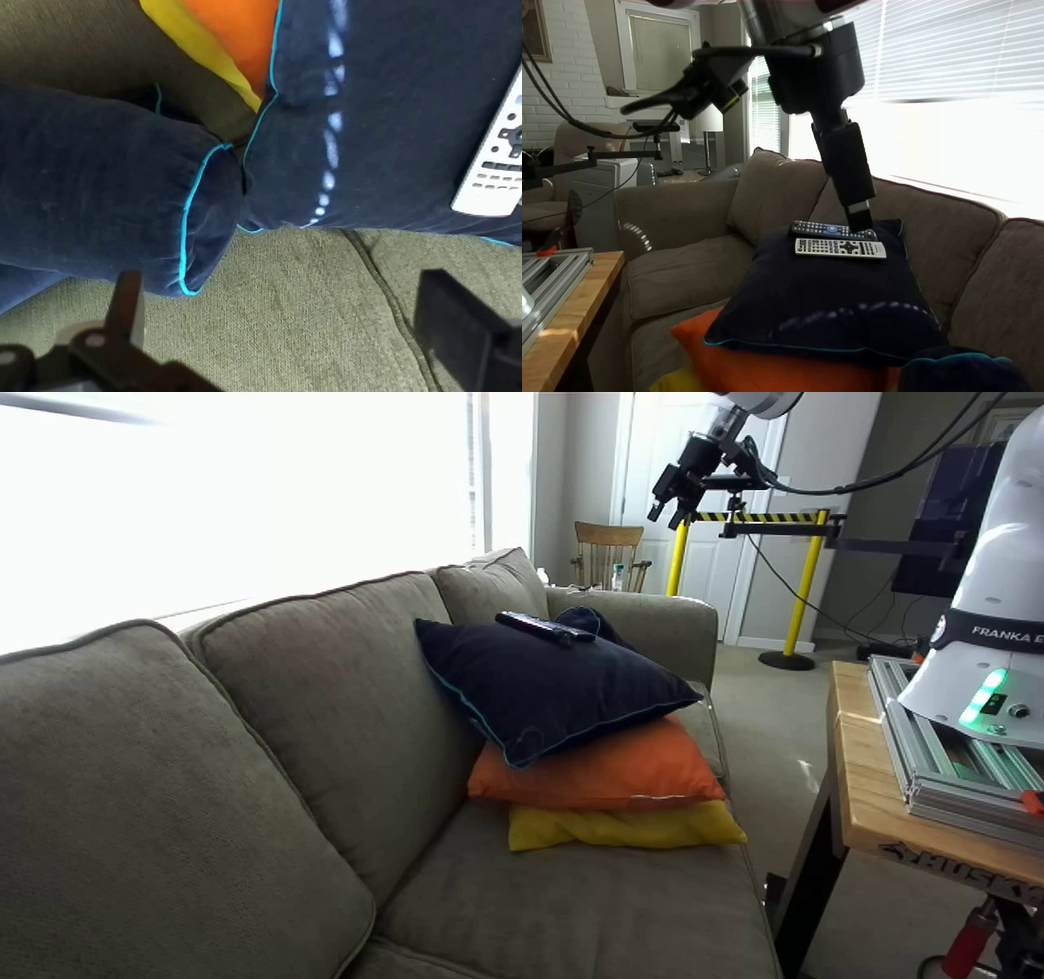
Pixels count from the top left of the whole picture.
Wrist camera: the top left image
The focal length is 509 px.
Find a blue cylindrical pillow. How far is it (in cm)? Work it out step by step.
Position in the image: (38, 182)
Opposite edges: (28, 268), (60, 91)
Span in pixels = √((60 - 28)² + (268 - 91)²) = 180 px
Physical span ≈ 17.6 cm
Depth = focal length · physical span / span in pixels = 509 · 17.6 / 180 = 49.8 cm
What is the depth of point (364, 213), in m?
0.472
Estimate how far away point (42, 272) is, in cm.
65.9
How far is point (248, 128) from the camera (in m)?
0.731
